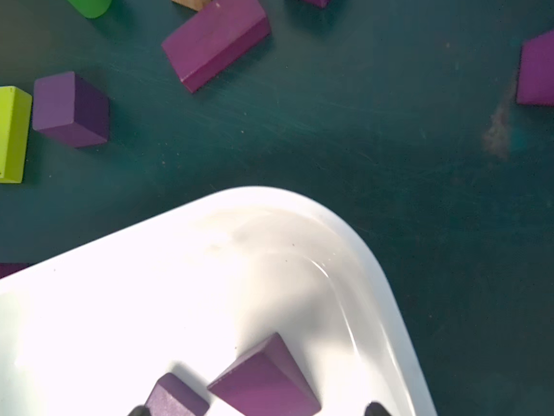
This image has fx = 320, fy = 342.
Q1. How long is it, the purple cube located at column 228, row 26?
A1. 58 mm

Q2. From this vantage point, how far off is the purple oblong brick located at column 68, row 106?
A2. 189 mm

